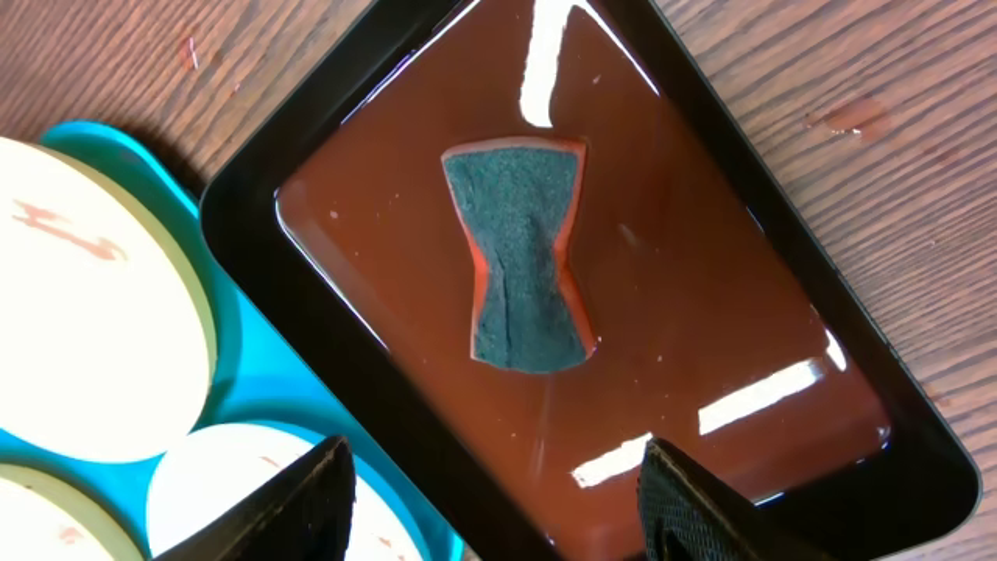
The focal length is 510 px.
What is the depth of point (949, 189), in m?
0.18
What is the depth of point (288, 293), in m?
0.23
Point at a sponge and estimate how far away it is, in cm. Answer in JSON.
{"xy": [527, 256], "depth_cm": 19.0}
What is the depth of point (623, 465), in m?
0.24
